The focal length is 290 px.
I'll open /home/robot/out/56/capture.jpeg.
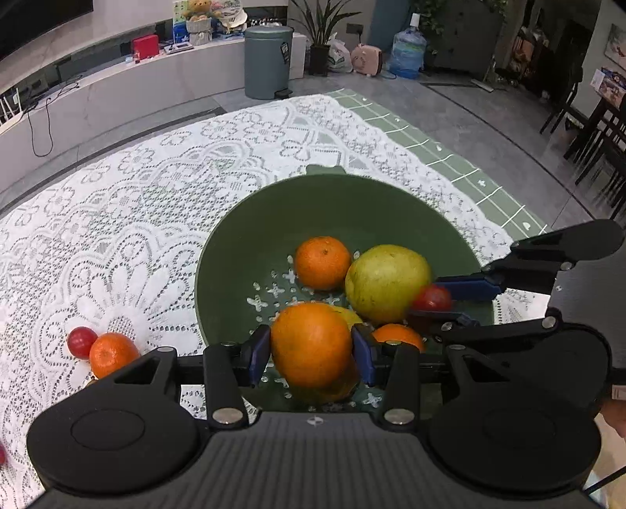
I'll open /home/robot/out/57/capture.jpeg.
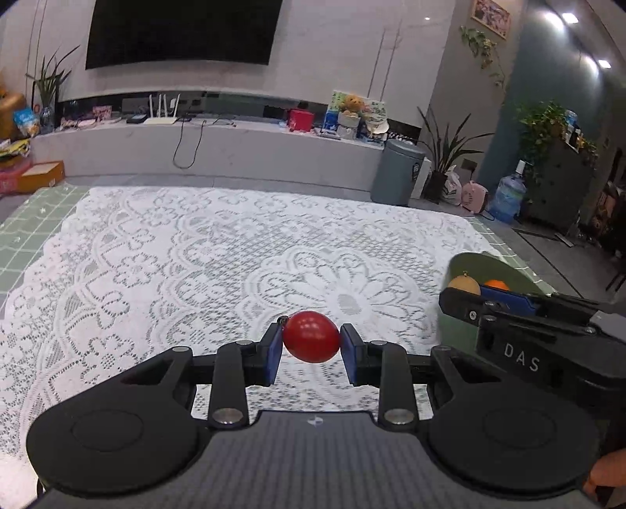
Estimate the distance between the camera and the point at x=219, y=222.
approximately 17.8 inches
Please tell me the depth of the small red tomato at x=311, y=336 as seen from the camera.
approximately 5.6 inches
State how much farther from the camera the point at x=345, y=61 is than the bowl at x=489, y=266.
approximately 47.8 inches
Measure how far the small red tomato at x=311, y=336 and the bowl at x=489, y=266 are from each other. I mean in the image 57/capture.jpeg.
approximately 13.6 inches
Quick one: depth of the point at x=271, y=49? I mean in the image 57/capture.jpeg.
approximately 57.1 inches
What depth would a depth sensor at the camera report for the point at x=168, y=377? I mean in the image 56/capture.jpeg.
approximately 3.0 inches
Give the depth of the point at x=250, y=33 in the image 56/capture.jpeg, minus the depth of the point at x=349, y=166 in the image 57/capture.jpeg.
-27.1 inches
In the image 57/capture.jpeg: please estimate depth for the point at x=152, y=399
approximately 2.4 inches
